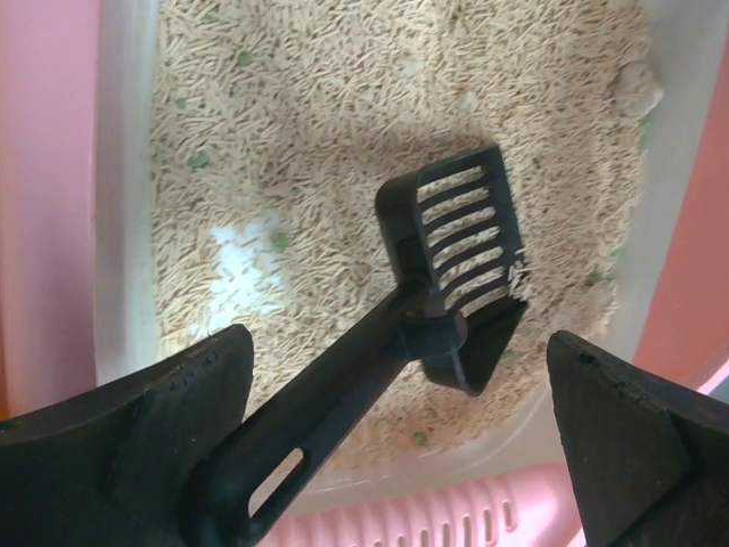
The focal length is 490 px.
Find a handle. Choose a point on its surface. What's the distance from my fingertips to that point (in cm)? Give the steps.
Where the fingertips would meet: at (398, 335), depth ≈ 14.9 cm
Handle: at (304, 421), depth ≈ 12.8 cm
Ahead = object depth − fingertip depth = 12.8 − 14.9 = -2.1 cm
Right of the fingertips ≈ -2.4 cm
Down from the fingertips ≈ 2.0 cm
Total distance = √(ahead² + right² + down²) = √((-2.1)² + (-2.4)² + 2.0²) = 3.8 cm
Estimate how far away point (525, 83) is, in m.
0.261
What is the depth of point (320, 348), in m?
0.257
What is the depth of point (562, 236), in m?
0.287
